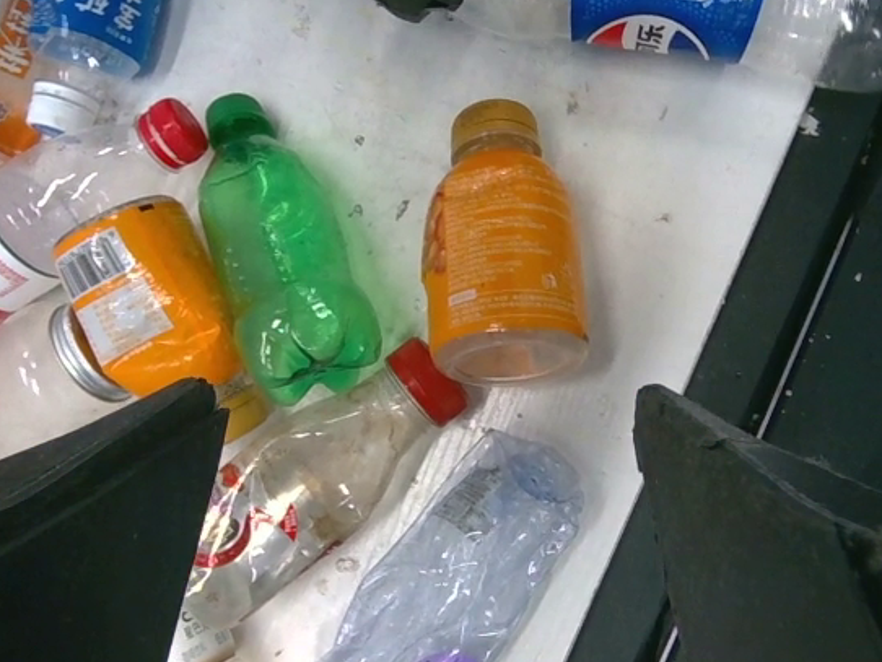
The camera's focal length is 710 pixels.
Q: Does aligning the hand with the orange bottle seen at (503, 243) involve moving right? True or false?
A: True
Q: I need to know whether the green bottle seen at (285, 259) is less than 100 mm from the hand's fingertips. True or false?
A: False
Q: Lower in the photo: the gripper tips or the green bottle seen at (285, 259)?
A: The gripper tips are lower in the photo.
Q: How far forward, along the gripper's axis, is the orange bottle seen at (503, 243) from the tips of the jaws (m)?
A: 0.110 m from the fingertips.
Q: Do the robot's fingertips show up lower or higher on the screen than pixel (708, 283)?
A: The robot's fingertips are lower in the shot.
